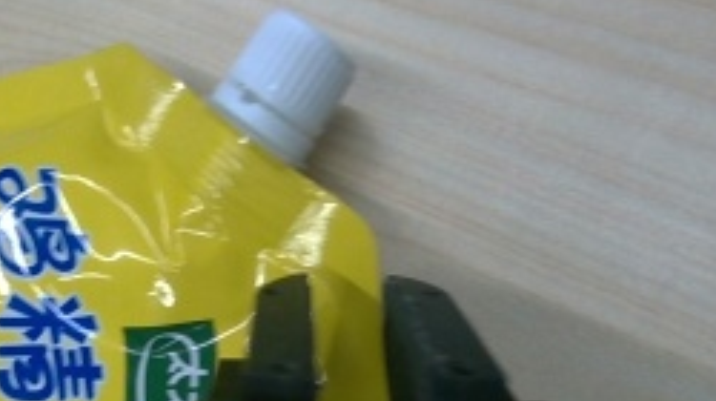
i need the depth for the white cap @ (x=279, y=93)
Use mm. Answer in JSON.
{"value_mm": 112}
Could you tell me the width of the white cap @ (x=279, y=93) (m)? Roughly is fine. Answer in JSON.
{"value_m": 0.02}
